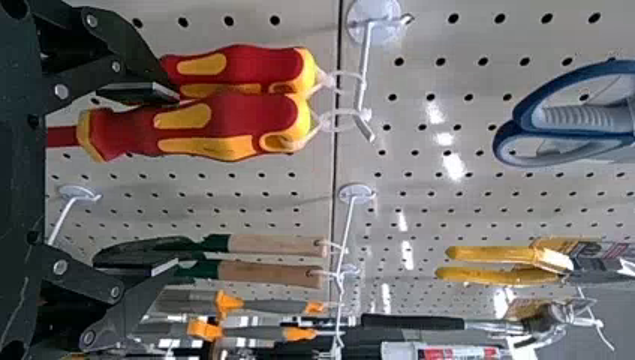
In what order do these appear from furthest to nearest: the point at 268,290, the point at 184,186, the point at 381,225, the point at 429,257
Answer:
1. the point at 268,290
2. the point at 429,257
3. the point at 381,225
4. the point at 184,186

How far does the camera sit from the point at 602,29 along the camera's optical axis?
0.671ft

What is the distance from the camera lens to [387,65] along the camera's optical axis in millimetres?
225

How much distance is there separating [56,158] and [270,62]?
26.5 centimetres

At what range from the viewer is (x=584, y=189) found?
325 mm

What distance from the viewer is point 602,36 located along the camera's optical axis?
0.208m

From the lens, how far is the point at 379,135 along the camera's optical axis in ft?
0.898

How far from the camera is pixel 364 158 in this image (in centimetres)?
29.4

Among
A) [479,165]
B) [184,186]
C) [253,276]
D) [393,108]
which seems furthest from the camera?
[184,186]

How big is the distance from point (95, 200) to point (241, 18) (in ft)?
0.849

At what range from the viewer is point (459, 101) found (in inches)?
9.70

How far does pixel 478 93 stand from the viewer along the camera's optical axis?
24.2 cm

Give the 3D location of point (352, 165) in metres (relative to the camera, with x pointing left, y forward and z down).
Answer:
(-0.032, 0.301, -0.012)

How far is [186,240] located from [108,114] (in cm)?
16.6

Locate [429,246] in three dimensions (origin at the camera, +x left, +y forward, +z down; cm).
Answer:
(-14.2, 41.4, 8.7)

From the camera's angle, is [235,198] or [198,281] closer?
[235,198]

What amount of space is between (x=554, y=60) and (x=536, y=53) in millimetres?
16

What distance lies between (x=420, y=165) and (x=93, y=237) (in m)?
0.401

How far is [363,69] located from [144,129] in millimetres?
107

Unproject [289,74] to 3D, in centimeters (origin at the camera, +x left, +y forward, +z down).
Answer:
(1.3, 14.9, -4.8)

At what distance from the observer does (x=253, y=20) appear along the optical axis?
0.202m

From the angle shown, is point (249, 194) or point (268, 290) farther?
point (268, 290)

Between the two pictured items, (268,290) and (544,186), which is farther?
(268,290)
